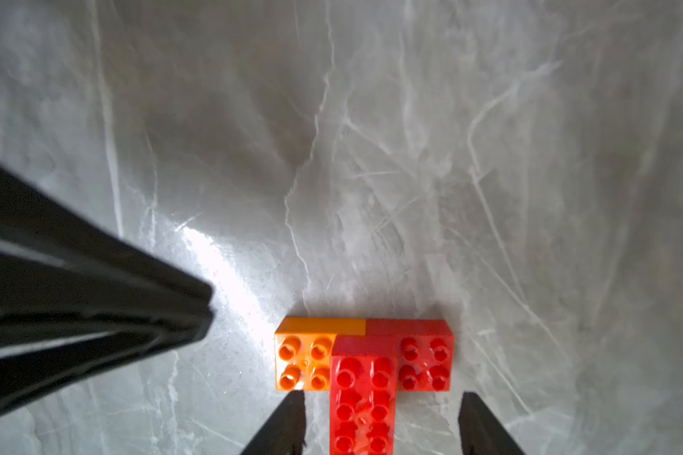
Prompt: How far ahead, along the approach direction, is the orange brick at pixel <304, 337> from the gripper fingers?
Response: Roughly 5.3 centimetres.

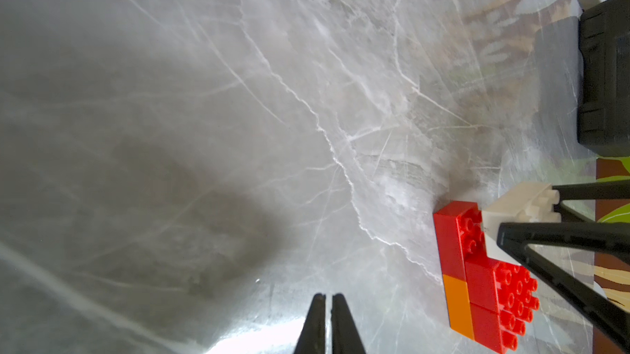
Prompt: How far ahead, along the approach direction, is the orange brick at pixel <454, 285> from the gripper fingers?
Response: Roughly 6.8 centimetres.

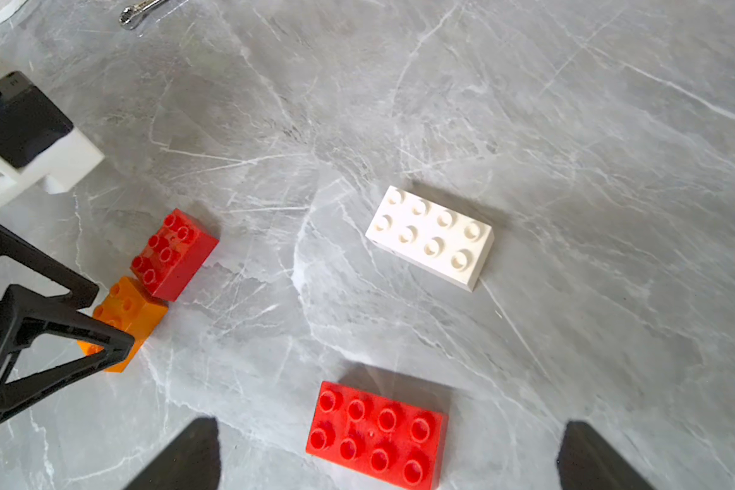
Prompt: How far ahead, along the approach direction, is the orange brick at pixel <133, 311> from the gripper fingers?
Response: Roughly 15.1 centimetres.

